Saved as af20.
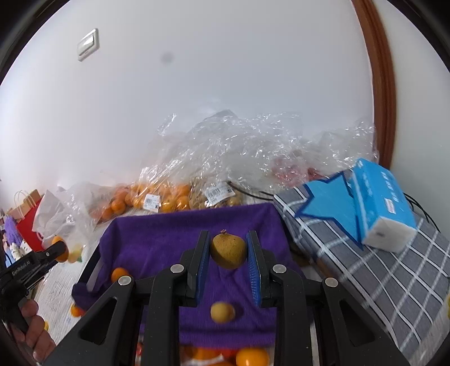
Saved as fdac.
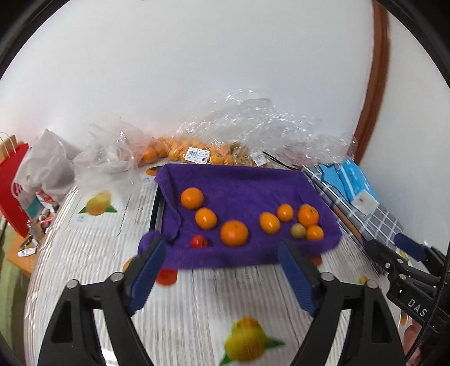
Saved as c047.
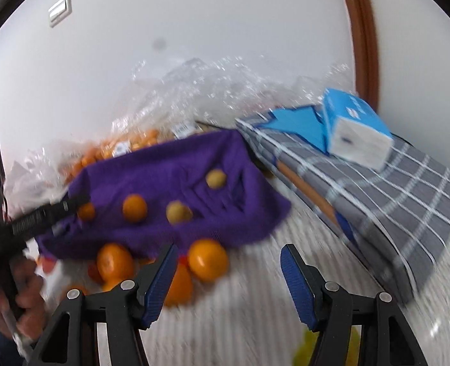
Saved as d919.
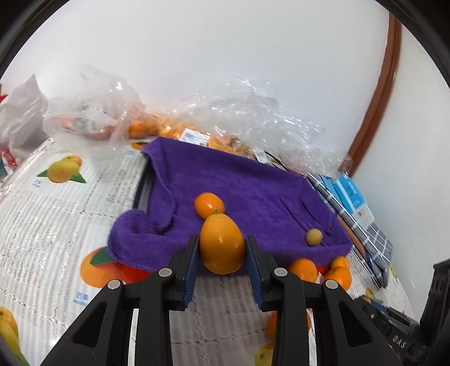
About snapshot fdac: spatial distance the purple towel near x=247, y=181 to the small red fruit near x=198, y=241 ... 0.205 meters
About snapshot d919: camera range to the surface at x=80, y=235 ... 0.125 meters
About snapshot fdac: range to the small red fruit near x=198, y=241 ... 0.234 meters
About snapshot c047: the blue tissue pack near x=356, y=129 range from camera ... 0.193 meters
